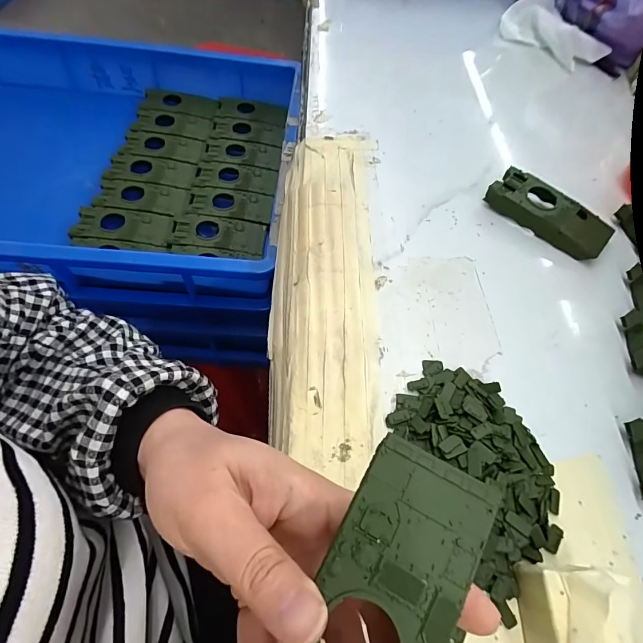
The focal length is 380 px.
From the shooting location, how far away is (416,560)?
13.1 centimetres

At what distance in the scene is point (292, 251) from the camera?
317mm

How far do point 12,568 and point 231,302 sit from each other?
28.0cm

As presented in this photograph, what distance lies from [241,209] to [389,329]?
265mm

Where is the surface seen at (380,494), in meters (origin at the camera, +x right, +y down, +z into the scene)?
(0.022, 0.063, 0.140)

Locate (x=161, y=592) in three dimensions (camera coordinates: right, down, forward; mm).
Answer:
(-121, 205, 290)

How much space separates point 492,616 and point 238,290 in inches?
13.24

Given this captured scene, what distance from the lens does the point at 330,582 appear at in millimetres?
131

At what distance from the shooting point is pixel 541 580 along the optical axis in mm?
182

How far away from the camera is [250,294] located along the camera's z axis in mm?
408

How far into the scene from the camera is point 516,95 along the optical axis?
59.0 cm

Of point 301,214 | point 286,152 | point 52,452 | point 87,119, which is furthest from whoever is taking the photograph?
point 87,119

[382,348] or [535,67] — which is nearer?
[382,348]

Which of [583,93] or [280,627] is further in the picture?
[583,93]

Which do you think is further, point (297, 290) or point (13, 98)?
point (13, 98)

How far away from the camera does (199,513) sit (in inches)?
5.58

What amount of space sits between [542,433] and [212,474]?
0.21m

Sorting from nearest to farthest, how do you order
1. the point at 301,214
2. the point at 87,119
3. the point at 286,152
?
1. the point at 301,214
2. the point at 286,152
3. the point at 87,119

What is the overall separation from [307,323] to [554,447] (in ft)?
0.58

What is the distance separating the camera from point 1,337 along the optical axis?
0.802ft

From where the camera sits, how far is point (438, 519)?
0.14 metres

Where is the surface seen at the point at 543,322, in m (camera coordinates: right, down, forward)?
(0.169, 0.001, 0.293)
